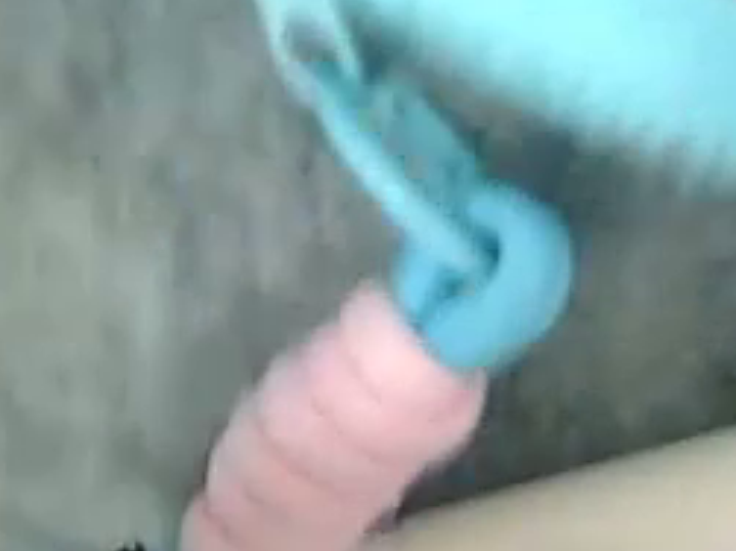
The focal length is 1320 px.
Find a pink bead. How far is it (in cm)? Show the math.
Pixel: (347, 420)
Edges: (250, 398), (379, 517)
Size in pixels = sqrt((379 - 250)^2 + (517 - 398)^2) = 176 px
Actual size: about 1.6 cm
Depth = focal length * actual size / size in pixels = 1320 * 1.6 / 176 = 12.0 cm
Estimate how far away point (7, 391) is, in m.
0.125
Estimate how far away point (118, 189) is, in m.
0.116
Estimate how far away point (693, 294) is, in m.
0.119
